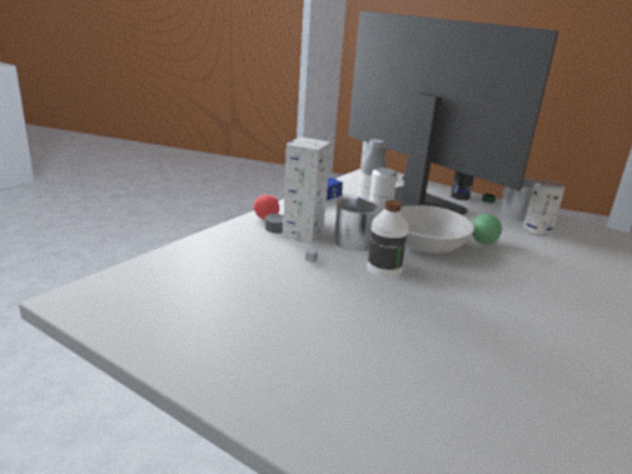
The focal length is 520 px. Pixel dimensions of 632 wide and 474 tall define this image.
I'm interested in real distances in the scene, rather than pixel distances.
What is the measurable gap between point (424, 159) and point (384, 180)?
0.620ft

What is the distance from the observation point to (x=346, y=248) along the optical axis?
106.5cm

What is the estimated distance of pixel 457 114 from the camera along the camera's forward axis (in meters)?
1.179

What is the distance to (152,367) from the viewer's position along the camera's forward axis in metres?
0.699

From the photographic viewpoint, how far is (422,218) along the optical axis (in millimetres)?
1168

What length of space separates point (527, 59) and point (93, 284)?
0.917m

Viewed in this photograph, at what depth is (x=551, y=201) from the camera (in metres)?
1.164

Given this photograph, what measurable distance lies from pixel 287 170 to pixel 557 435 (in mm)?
658

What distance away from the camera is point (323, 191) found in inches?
42.44

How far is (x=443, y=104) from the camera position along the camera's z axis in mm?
1200

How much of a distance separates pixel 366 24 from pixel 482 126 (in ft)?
1.380

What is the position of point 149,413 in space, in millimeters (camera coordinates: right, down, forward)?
(-493, 523, 1573)

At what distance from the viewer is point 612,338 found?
2.716 feet

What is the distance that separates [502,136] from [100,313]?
85.6 cm

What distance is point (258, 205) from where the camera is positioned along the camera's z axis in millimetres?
1149

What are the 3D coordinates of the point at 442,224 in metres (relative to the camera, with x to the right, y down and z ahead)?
(0.283, -0.029, 1.155)

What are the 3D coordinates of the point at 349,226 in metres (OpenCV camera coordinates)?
(0.069, -0.021, 1.044)

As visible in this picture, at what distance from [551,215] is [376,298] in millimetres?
543
